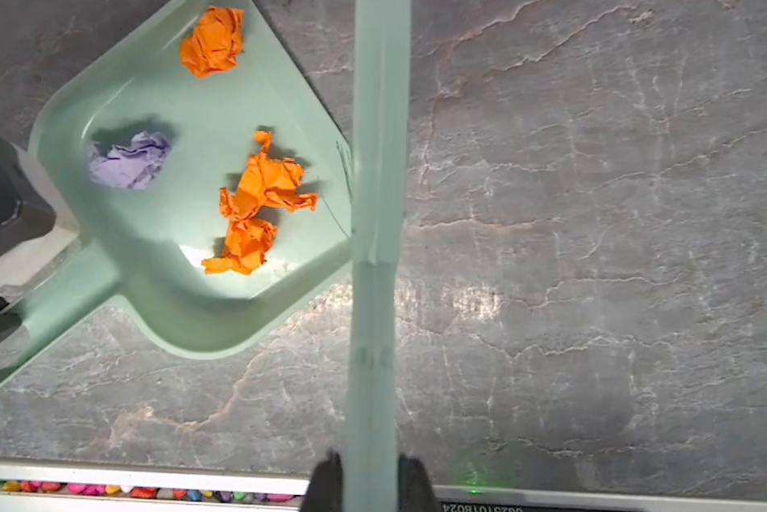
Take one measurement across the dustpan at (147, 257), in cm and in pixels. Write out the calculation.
Actual size ≈ 14.2 cm
Edge pixels: (39, 115), (223, 356)
Apparent size = √((223 − 39)² + (356 − 115)²) = 303 px
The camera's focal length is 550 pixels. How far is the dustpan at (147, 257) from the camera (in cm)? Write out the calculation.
Depth = focal length × actual size ÷ apparent size = 550 × 14.2 ÷ 303 = 25.8 cm
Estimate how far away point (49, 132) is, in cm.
26.7
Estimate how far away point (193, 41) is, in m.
0.263
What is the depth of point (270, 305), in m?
0.287
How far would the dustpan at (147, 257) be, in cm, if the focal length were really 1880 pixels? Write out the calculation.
Depth = focal length × actual size ÷ apparent size = 1880 × 14.2 ÷ 303 = 88.1 cm
